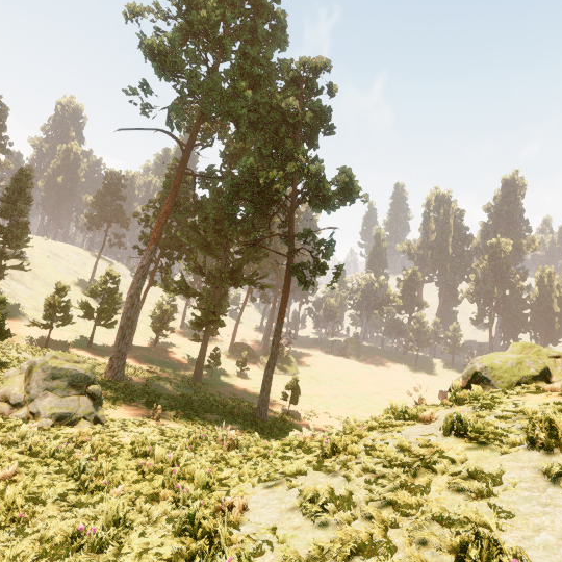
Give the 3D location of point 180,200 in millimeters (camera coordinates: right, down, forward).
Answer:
(-12296, -9989, 40514)

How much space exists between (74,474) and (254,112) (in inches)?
1071

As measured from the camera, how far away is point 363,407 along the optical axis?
142 ft

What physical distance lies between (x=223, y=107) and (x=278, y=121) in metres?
4.48

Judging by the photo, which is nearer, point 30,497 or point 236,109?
point 30,497

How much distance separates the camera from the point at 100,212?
6656cm

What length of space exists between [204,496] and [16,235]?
4600 cm

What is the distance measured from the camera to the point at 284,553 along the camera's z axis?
3.43m

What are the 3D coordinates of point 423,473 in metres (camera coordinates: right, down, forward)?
(1.93, 2.59, 4.64)

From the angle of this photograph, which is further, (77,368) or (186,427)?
(186,427)

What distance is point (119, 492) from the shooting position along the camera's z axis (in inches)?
227

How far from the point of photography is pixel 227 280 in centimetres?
3346

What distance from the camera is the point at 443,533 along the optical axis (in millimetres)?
3306

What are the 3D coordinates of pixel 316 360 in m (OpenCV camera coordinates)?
(7.84, 17.06, 73.22)

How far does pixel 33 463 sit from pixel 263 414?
776 inches

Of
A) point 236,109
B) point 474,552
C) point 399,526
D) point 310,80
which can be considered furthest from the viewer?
point 310,80

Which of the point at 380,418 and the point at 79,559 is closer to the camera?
the point at 79,559

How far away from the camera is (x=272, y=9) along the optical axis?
2726 cm

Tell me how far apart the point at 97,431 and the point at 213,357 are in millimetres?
29827

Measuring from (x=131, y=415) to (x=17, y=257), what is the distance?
111 ft

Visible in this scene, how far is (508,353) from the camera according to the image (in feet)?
35.3

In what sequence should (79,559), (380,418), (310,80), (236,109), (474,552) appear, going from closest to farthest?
1. (474,552)
2. (79,559)
3. (380,418)
4. (236,109)
5. (310,80)

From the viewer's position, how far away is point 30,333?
3475 centimetres
